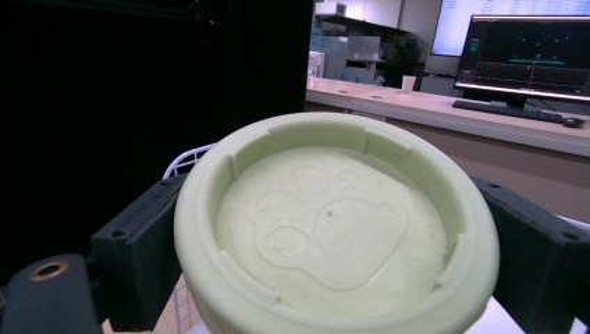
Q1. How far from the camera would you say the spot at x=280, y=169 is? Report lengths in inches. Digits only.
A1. 3.8

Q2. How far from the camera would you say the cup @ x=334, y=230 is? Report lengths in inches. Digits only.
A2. 3.2

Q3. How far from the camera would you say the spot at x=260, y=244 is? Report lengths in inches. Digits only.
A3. 3.1

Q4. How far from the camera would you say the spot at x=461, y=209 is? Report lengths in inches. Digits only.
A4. 3.0

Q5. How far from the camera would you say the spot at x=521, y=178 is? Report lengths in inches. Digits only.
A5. 49.1

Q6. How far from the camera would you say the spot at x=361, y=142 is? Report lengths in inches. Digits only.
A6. 4.1

